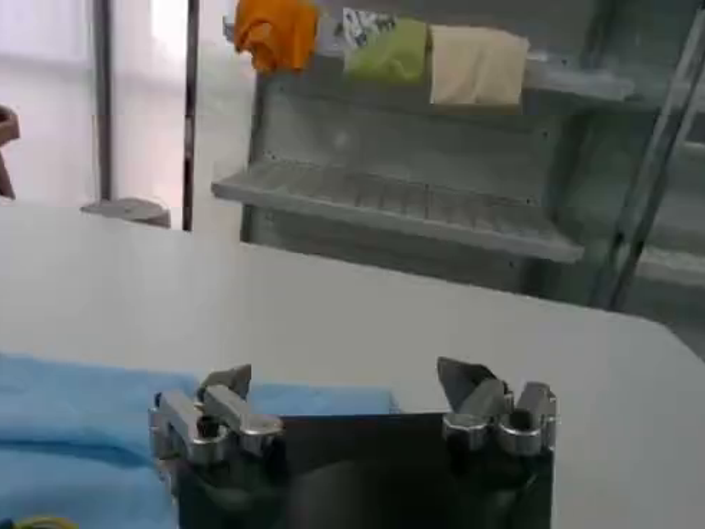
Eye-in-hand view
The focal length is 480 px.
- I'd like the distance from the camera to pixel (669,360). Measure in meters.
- Roughly 0.516 m.
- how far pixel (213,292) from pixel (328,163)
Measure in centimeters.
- Looks like 107.1 cm.
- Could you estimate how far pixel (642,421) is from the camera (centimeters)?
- I'd say 40.0 cm.
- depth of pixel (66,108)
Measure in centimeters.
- Estimated at 182.6 cm.
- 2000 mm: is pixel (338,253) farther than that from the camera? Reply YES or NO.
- NO
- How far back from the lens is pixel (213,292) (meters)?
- Maybe 0.495 m.
